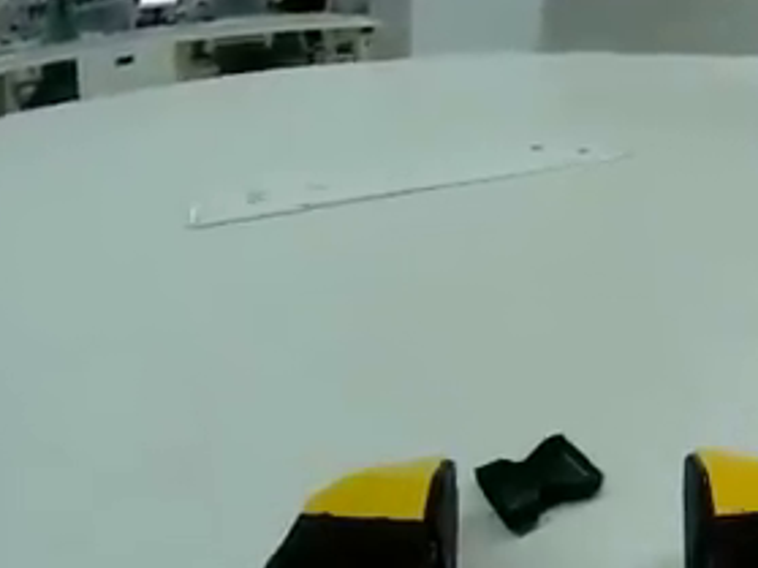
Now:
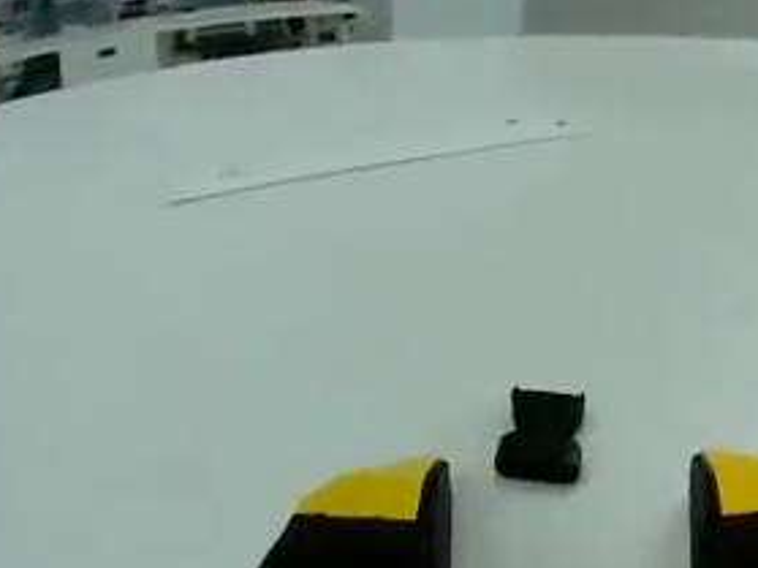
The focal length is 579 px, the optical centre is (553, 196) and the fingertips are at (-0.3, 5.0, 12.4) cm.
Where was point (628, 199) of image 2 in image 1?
[645, 229]
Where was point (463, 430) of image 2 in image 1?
[474, 453]
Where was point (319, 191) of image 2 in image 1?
[338, 216]
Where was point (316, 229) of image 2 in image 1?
[336, 255]
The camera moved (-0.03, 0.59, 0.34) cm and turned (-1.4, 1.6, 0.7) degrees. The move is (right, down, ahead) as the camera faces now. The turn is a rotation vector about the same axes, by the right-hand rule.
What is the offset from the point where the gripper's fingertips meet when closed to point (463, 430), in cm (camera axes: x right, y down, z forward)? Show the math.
In image 1: (474, 453)
Lens distortion: too large to triangulate
Depth by eye: about 13.8 cm
Right of the camera: about -2.3 cm
Down from the camera: about 6.0 cm
From the fingertips = (right, down, depth) - fingertips = (-2.3, 6.0, 13.8) - (-0.3, 5.0, 12.4) = (-2.0, 1.0, 1.4) cm
Between the fingers? maybe
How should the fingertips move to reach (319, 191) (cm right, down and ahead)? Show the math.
In image 1: (338, 216)
Lens distortion: too large to triangulate
Depth by eye: about 27.9 cm
Right of the camera: about -12.0 cm
Down from the camera: about -0.2 cm
From the fingertips = (right, down, depth) - fingertips = (-12.0, -0.2, 27.9) - (-0.3, 5.0, 12.4) = (-11.7, -5.2, 15.5) cm
Between the fingers? no
